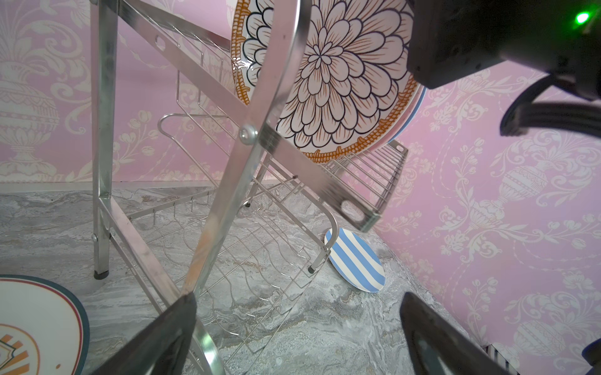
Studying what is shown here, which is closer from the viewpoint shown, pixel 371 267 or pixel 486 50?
pixel 486 50

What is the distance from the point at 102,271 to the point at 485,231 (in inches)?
35.93

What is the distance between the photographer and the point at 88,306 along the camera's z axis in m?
0.274

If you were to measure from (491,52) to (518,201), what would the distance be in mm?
724

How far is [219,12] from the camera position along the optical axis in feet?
1.214

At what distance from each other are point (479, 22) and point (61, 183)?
0.587 metres

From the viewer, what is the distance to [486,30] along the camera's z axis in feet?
0.323

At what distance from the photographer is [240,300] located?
1.231 feet

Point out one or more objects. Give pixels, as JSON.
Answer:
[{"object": "sunburst plate", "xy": [33, 324]}]

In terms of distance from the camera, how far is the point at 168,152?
0.479 m

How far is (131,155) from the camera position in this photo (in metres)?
0.437

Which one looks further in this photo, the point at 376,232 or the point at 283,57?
the point at 376,232

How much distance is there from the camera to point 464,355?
62 millimetres

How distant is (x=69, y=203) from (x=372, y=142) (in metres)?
0.490

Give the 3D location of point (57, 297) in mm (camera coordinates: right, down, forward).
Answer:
(-287, 127, 251)

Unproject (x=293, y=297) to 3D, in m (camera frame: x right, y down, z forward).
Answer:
(-0.010, 0.216, 0.432)

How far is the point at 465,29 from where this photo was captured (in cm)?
10.2

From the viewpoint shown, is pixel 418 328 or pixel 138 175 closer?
pixel 418 328
